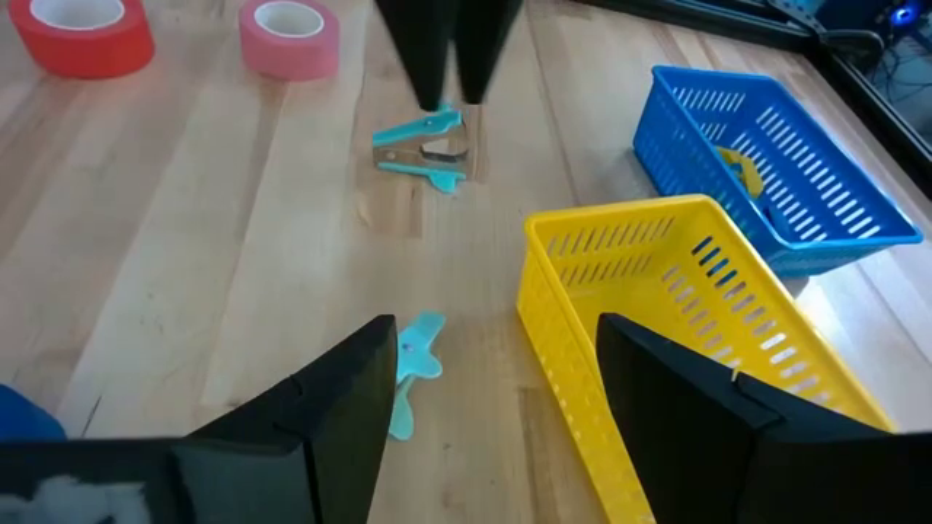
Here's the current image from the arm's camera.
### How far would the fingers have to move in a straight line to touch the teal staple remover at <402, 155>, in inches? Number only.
8.0

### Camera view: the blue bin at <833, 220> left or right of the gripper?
right

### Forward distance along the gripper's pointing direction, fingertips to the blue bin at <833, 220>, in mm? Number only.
198

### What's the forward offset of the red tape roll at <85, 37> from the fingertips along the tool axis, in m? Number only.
0.180

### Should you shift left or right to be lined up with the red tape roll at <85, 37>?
left

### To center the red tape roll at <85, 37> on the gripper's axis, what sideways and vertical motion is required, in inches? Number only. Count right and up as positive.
-8.4, 3.1

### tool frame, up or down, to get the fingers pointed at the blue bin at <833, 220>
down

